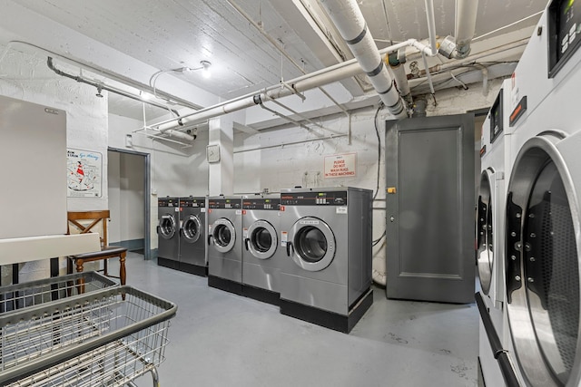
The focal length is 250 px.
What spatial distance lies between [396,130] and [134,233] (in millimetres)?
6076

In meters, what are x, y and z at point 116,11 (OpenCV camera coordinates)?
(-1.57, -1.65, 2.25)

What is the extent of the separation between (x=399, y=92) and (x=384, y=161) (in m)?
0.97

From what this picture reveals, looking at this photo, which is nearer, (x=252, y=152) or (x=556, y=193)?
(x=556, y=193)

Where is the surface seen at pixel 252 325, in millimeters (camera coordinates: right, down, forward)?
(-366, 1289, 2422)

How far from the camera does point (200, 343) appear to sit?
212cm

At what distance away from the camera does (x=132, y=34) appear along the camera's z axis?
2.57 m

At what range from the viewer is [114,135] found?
15.8 ft

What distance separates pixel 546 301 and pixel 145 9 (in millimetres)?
3212

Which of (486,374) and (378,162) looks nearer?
(486,374)

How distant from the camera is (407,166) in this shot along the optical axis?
308cm

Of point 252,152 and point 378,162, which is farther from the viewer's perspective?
point 252,152

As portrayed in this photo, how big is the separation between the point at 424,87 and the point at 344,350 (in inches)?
122

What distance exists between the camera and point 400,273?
121 inches

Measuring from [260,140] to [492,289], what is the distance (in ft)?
14.4

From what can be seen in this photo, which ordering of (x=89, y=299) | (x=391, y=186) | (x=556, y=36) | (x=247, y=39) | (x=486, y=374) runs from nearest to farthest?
(x=556, y=36) < (x=89, y=299) < (x=486, y=374) < (x=247, y=39) < (x=391, y=186)

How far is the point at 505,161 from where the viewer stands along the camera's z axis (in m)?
0.99

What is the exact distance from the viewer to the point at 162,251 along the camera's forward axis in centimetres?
459

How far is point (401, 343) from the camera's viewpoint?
2121 millimetres

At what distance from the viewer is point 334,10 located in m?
1.38

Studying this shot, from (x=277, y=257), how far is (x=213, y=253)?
3.73ft

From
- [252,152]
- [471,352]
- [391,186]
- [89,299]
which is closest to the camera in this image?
[89,299]

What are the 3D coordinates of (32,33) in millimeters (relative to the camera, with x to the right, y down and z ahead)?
(-2372, -1476, 2287)
